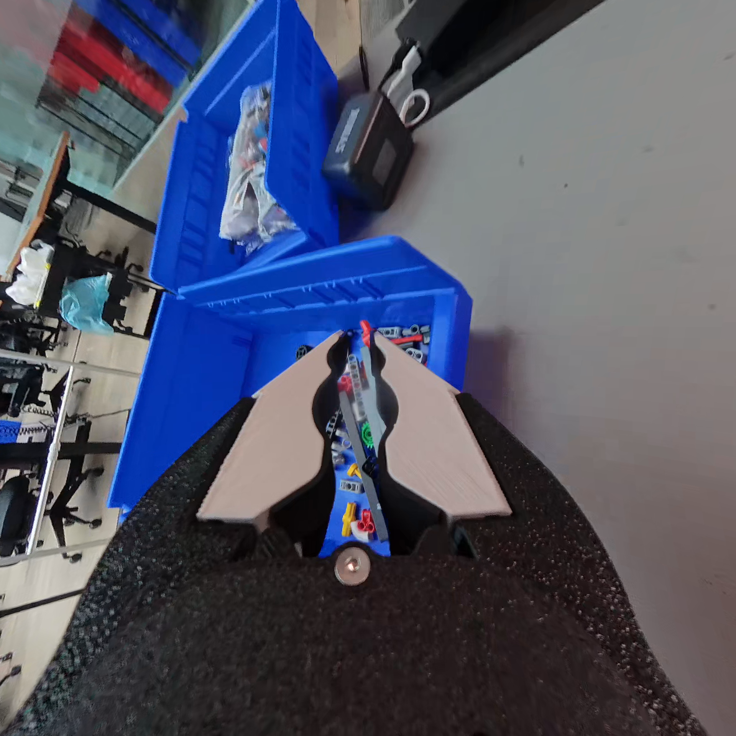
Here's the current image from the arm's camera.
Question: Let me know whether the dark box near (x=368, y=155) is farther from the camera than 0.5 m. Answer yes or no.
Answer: No

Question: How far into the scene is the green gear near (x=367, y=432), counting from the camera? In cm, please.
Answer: Approximately 24.9 cm

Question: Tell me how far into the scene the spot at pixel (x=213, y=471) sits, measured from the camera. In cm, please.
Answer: Approximately 7.2 cm

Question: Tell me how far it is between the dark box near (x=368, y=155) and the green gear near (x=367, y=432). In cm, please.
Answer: Approximately 23.1 cm

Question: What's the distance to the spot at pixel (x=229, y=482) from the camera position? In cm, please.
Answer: Approximately 6.9 cm

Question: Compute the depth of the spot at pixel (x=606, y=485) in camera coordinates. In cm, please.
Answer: Approximately 16.5 cm

